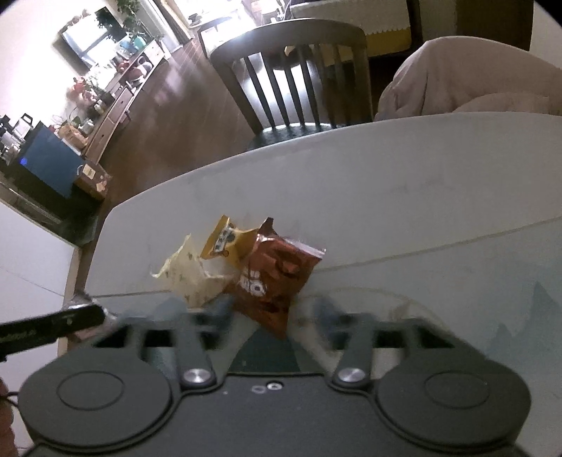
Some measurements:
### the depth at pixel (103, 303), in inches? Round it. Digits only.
13

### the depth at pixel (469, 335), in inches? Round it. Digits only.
7

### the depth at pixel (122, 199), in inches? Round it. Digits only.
66

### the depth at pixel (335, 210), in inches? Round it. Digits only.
10

